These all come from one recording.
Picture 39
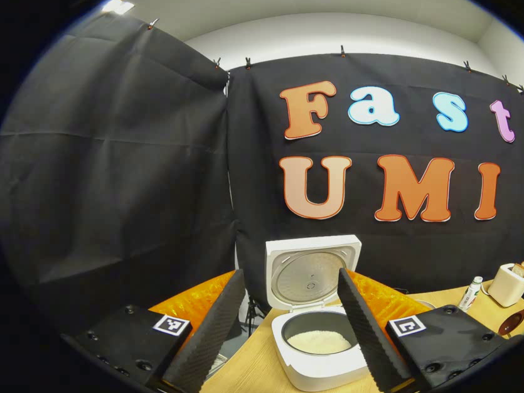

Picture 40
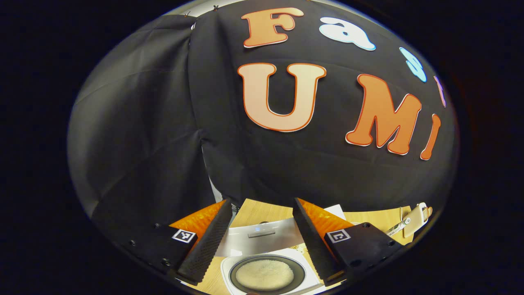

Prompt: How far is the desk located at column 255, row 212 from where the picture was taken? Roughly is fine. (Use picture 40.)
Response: 52 cm

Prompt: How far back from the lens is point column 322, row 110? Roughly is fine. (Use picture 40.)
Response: 37 cm

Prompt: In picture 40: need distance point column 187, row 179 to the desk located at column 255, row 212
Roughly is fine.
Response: 41 cm

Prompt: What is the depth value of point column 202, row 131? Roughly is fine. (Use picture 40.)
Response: 64 cm

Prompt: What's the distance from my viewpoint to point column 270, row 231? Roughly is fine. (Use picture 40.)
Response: 12 cm

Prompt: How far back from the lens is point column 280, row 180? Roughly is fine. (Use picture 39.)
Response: 95 cm

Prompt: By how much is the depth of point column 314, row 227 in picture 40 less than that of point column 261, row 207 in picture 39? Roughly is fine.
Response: 91 cm

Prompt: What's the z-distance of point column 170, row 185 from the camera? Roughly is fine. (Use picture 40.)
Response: 49 cm

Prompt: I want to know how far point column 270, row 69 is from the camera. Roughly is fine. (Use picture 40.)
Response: 37 cm

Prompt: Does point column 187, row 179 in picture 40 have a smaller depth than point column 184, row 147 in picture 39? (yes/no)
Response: yes

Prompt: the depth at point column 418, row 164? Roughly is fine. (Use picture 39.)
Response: 59 cm

